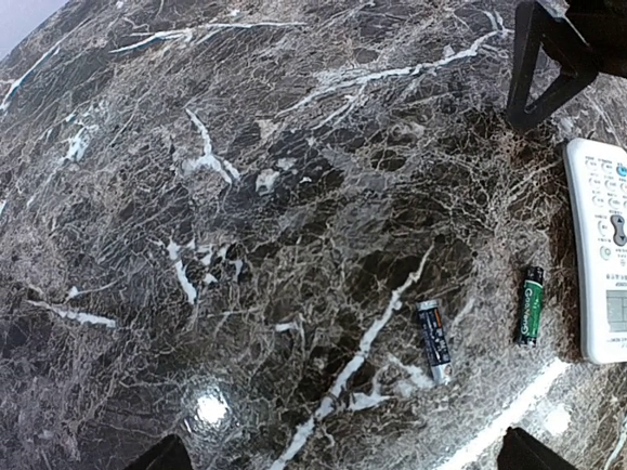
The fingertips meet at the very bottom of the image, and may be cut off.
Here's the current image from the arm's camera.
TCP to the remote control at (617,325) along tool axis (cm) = 7
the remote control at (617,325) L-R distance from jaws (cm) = right: 15
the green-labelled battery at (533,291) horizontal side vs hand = right
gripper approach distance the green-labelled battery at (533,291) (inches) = 4
